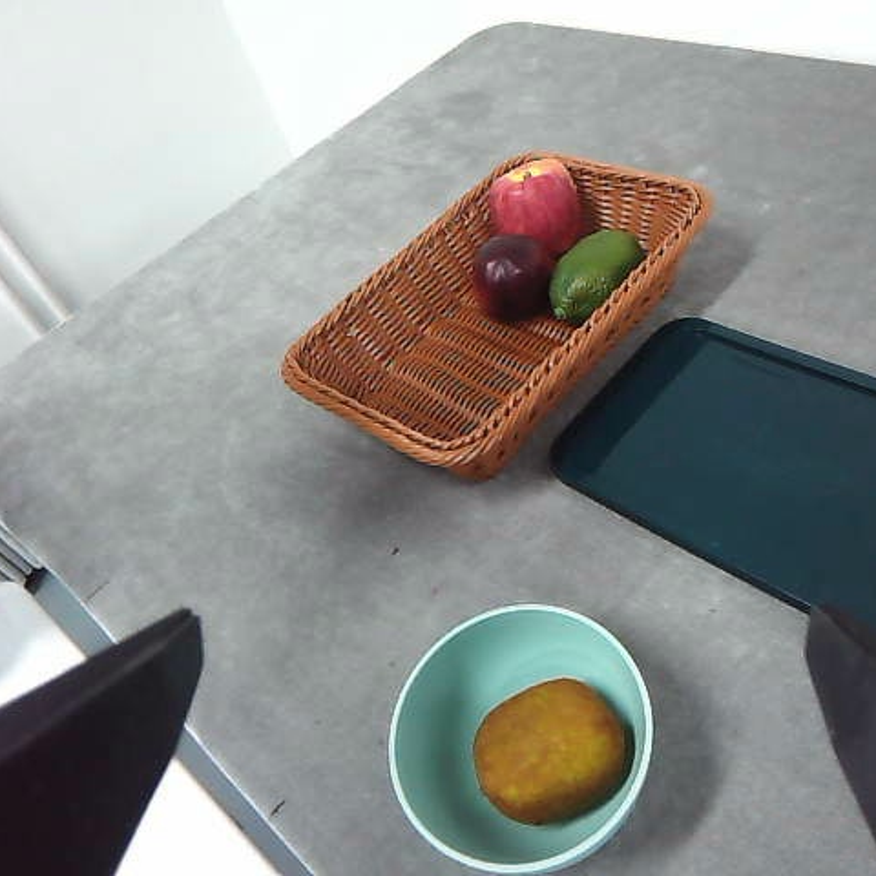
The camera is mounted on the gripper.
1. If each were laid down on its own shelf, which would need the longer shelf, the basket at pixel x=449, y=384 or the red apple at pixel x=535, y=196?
the basket
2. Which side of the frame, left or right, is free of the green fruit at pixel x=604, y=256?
left
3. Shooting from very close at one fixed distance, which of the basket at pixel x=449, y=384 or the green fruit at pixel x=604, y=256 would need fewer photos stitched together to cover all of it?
the green fruit
